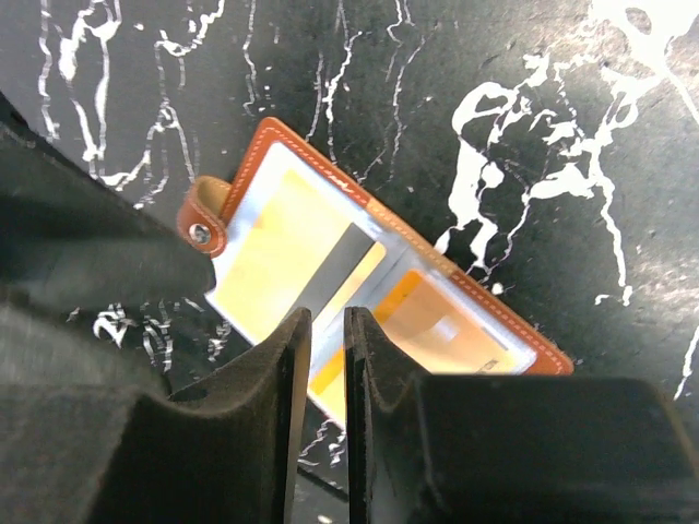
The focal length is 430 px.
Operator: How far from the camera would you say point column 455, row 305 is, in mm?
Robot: 166 millimeters
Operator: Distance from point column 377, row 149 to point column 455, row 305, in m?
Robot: 0.068 meters
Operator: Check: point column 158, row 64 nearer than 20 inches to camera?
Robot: yes
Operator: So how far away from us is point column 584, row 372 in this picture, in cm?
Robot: 16.1 centimeters
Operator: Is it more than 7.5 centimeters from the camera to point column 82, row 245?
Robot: yes
